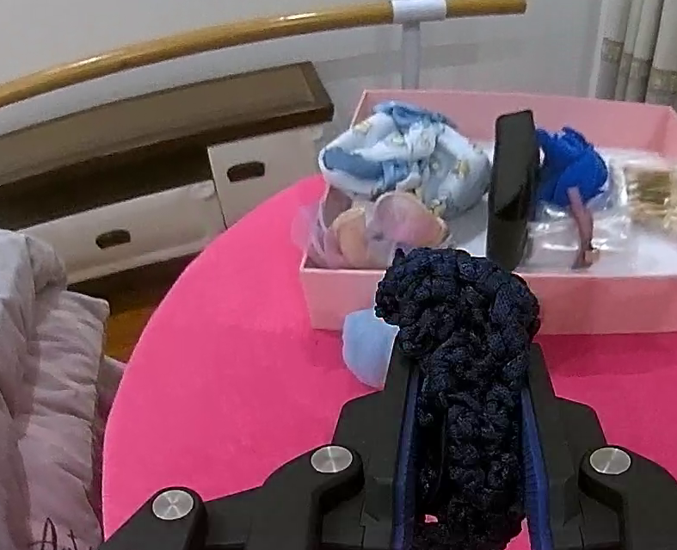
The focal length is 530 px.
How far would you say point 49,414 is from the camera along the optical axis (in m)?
0.484

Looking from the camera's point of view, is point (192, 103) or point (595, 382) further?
point (192, 103)

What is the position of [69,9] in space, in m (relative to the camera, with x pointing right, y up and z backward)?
(-0.785, 0.680, -1.212)

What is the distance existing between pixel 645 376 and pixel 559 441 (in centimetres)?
24.1

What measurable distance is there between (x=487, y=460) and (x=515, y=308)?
0.110 feet

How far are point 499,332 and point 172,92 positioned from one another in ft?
4.744

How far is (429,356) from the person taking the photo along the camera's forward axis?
0.111m

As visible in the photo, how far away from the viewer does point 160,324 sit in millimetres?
354

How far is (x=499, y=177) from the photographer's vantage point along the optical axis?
351 mm

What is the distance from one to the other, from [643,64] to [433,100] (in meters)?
1.209

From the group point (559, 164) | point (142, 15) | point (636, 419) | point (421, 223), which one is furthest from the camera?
point (142, 15)

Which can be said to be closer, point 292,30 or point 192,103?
point 292,30

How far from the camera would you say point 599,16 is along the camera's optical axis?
1.563m

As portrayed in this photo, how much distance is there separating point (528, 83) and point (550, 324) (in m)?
1.658

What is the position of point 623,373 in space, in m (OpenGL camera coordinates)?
(0.162, -0.061, -0.277)

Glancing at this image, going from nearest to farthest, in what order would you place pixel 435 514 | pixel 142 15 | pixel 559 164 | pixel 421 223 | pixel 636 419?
1. pixel 435 514
2. pixel 636 419
3. pixel 421 223
4. pixel 559 164
5. pixel 142 15

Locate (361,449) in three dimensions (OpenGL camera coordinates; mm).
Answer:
(3, -29, -87)

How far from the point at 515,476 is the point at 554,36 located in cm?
186.8

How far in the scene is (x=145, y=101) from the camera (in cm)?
135.0

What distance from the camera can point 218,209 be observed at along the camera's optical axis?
135.6 centimetres

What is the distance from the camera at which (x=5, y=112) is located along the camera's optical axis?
1325 millimetres

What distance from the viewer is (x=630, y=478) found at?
0.223ft
